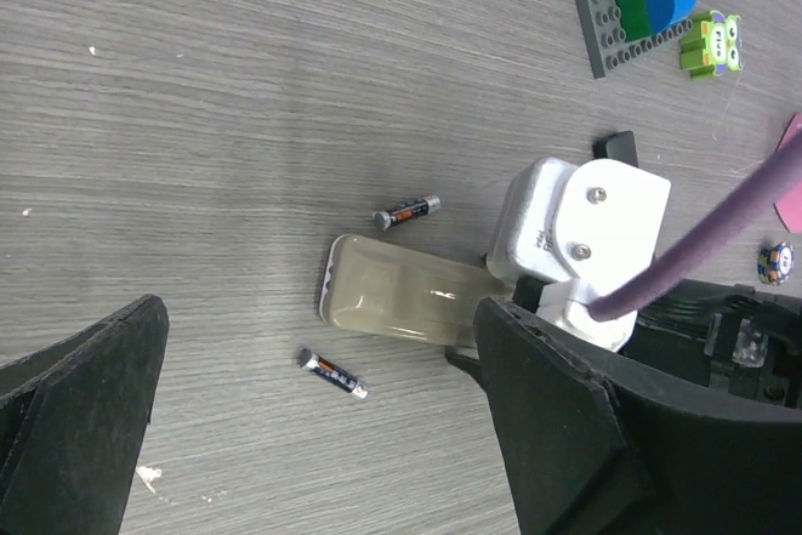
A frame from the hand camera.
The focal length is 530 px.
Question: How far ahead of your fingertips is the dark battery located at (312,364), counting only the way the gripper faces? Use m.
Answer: 0.044m.

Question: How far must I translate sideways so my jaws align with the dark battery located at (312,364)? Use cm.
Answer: Left 1.1cm.

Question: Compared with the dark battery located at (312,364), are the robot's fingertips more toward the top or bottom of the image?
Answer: Top.

